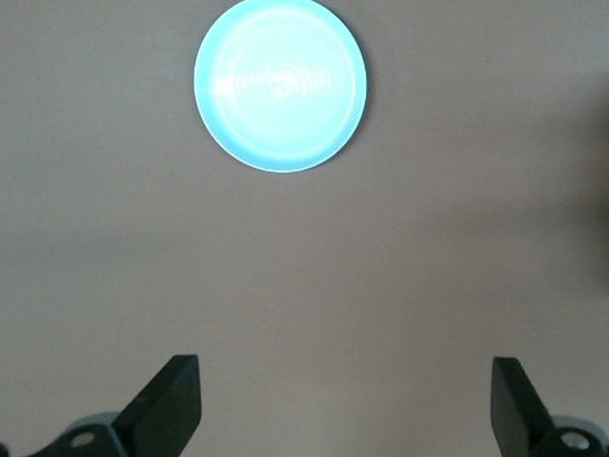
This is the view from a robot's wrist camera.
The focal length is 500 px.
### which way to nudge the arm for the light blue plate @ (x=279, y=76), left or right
left

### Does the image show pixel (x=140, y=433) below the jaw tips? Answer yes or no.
Yes.

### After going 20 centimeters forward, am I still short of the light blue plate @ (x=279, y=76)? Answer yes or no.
Yes.

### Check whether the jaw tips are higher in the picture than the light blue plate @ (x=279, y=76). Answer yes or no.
No.

